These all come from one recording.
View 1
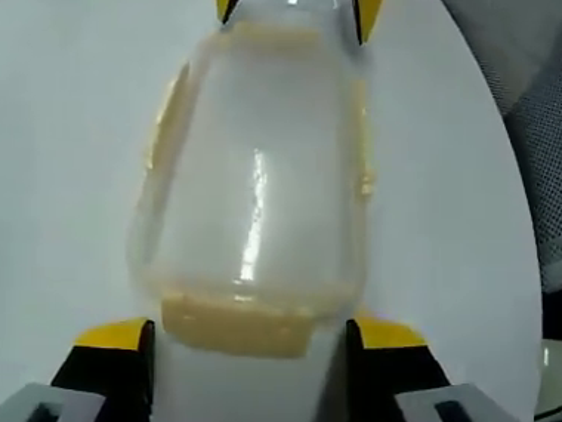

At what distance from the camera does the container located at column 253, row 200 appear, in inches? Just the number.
6.0
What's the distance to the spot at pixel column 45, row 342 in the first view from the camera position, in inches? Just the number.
4.4
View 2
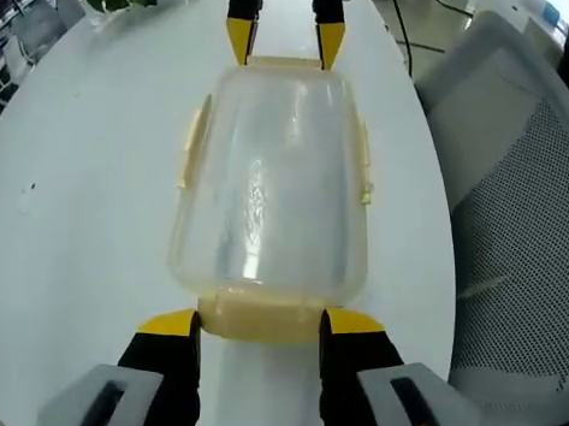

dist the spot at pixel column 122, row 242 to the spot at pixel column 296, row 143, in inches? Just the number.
8.0
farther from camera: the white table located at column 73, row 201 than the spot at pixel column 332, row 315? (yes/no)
yes
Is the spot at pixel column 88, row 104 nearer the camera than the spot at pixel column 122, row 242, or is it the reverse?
spot at pixel column 122, row 242
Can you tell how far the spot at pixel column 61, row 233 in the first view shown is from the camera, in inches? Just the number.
5.3
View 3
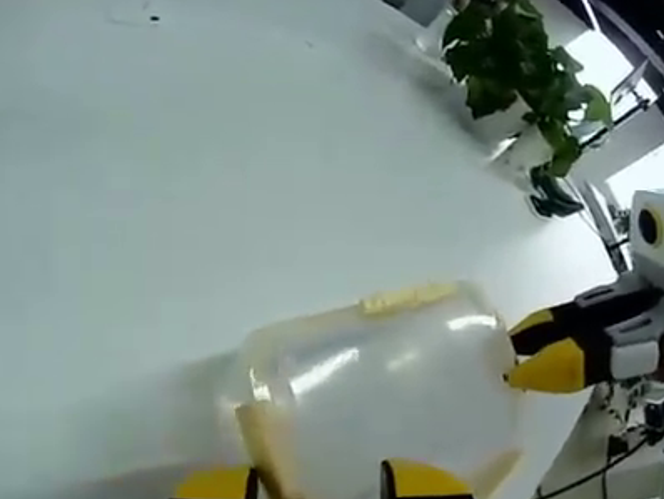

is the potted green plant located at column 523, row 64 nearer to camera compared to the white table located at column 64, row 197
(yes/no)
no
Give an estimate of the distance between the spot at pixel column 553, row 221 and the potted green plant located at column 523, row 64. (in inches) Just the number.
15.6
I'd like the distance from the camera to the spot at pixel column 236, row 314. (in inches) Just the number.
7.5
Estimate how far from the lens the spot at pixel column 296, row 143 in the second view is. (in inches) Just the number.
7.5
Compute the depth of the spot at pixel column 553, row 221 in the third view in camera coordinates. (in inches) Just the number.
28.3
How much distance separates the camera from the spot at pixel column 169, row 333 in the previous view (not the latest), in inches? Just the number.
3.3
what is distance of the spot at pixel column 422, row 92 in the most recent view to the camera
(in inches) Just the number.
22.4
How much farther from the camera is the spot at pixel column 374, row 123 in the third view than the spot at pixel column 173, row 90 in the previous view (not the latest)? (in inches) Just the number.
3.2
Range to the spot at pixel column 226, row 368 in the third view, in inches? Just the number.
6.7
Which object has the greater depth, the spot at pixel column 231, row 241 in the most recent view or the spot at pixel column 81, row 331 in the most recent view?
spot at pixel column 231, row 241 in the most recent view
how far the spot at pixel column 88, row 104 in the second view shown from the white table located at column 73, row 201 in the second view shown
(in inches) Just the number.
8.3
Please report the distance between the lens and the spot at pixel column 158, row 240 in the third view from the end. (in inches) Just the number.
5.5
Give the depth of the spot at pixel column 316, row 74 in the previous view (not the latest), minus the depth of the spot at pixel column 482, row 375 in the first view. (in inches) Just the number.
2.7
